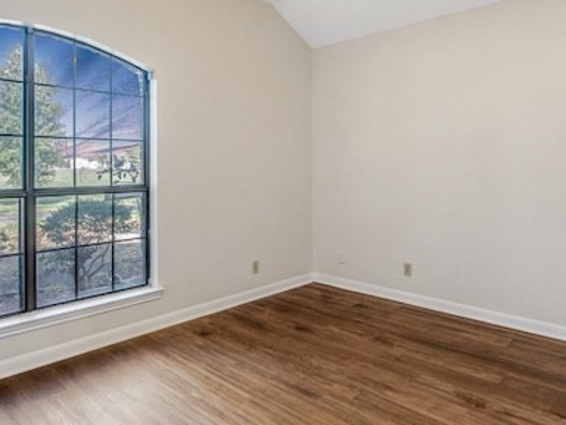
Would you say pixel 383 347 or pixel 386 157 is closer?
pixel 383 347

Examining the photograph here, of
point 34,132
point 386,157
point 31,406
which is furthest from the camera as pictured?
point 386,157

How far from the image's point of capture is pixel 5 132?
2.81 metres

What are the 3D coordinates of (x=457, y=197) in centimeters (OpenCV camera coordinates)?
(155, -14, 375)

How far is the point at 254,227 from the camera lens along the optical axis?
4.28 meters

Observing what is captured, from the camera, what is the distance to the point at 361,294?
176 inches

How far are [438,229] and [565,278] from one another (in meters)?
1.03

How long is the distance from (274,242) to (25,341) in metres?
2.34

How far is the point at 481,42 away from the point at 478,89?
394mm

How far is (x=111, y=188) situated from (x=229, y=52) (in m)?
1.64

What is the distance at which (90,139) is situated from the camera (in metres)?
3.22

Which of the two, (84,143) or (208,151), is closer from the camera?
(84,143)

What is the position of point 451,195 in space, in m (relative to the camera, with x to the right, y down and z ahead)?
(1.51, -0.16, 3.78)

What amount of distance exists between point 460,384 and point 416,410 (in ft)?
1.47

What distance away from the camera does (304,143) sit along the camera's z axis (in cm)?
473

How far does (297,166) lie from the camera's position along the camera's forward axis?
4668mm

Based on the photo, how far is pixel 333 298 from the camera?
432 centimetres

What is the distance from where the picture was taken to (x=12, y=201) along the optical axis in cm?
287

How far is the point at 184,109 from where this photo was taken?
3599mm

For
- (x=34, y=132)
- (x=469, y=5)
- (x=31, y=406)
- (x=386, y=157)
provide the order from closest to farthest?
(x=31, y=406)
(x=34, y=132)
(x=469, y=5)
(x=386, y=157)

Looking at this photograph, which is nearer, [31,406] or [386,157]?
[31,406]

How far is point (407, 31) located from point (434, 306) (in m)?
2.59

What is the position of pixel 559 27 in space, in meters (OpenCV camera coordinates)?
(2.09, -1.40, 3.09)
